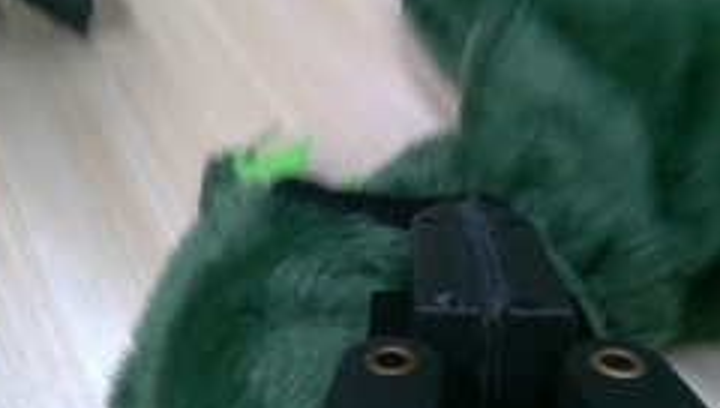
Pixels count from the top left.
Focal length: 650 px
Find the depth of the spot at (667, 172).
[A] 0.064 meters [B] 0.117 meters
[B] 0.117 meters
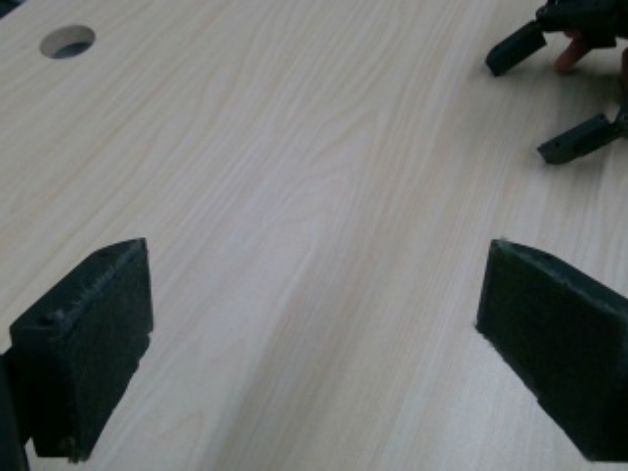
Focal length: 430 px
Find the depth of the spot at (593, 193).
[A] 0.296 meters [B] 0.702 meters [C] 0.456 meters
[A] 0.296 meters
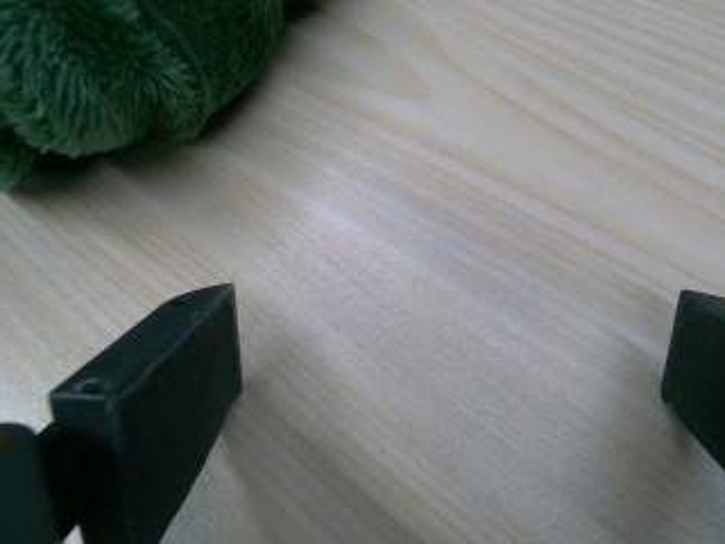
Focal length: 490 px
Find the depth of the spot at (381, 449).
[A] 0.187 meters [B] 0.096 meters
[B] 0.096 meters
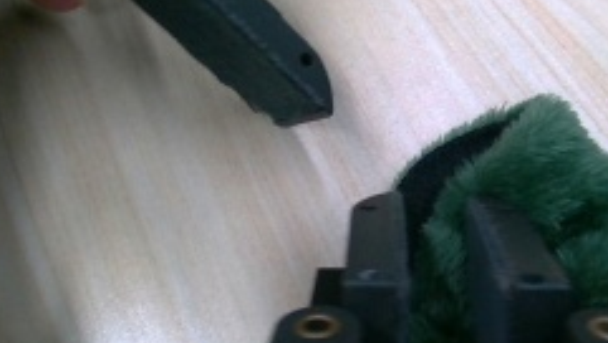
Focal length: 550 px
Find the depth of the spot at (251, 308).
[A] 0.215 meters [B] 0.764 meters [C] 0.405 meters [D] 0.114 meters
[D] 0.114 meters
